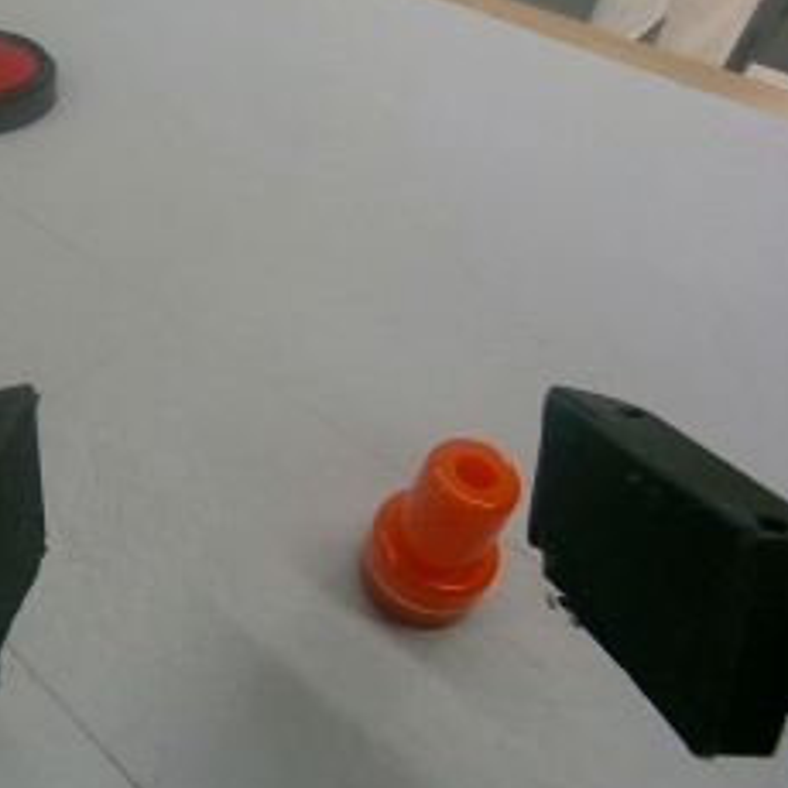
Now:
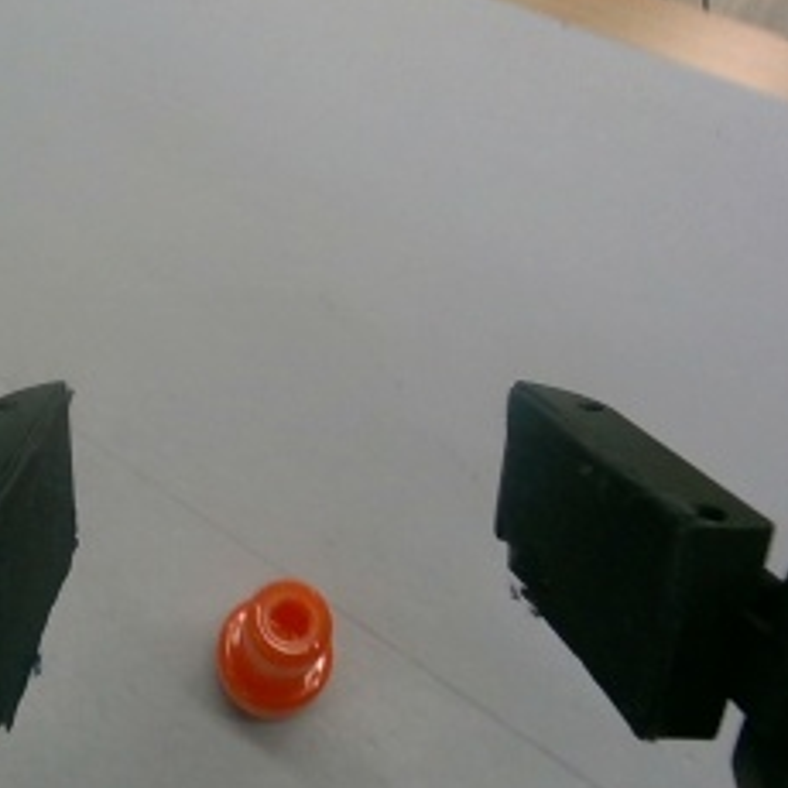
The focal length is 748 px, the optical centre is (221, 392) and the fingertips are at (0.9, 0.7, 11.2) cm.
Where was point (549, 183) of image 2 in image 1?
[683, 199]
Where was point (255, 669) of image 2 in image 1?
[419, 547]
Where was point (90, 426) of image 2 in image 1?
[222, 339]
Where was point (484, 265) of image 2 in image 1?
[621, 256]
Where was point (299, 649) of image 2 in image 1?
[487, 501]
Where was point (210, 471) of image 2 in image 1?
[348, 391]
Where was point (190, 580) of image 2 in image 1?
[330, 484]
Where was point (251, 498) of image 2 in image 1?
[393, 419]
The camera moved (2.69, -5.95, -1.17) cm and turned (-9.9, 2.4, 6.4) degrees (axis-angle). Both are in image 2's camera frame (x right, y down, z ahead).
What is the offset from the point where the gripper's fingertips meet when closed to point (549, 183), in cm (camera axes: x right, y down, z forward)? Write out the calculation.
In image 1: (683, 199)
Lens distortion: small
With the camera's turn undone = (683, 199) rotated by (9.9, -2.4, -6.4) degrees = (638, 8)
Disparity in y = 8 - 183 = -175 px
Pixels from centre = 8 - 392 = -384 px
Depth = (focal length * move down - pixels from centre * move ahead) / disparity = (748 * (-5.95) - (-384) * (-1.17)) / (-175) = (-4450.6 - 449.28) / (-175) = -4899.88 / (-175) = 28.0 cm
Right of the camera = (x - centre x) * depth / focal length = (549 - 221) * 28.0 / 748 = 12.3 cm
Down from the camera = (y - centre y) * depth / focal length = (183 - 392) * 28.0 / 748 = -7.8 cm
Offset = (right, down, depth) - fingertips = (12.3, -7.8, 28.0) - (0.9, 0.7, 11.2) = (11.4, -8.5, 16.8) cm
If I closed now, would that point be between the fingertips? no
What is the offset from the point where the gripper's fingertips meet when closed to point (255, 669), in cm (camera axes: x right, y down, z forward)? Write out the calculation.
In image 1: (419, 547)
Lens distortion: small
With the camera's turn undone = (419, 547) rotated by (9.9, -2.4, -6.4) degrees = (391, 394)
Disparity in y = 394 - 669 = -275 px
Pixels from centre = 394 - 392 = 2 px
Depth = (focal length * move down - pixels from centre * move ahead) / disparity = (748 * (-5.95) - 2 * (-1.17)) / (-275) = (-4450.6 - (-2.34)) / (-275) = -4448.26 / (-275) = 16.2 cm
Right of the camera = (x - centre x) * depth / focal length = (255 - 221) * 16.2 / 748 = 0.7 cm
Down from the camera = (y - centre y) * depth / focal length = (669 - 392) * 16.2 / 748 = 6.0 cm
Offset = (right, down, depth) - fingertips = (0.7, 6.0, 16.2) - (0.9, 0.7, 11.2) = (-0.2, 5.3, 5.0) cm
If I closed now, would that point be between the fingertips? no
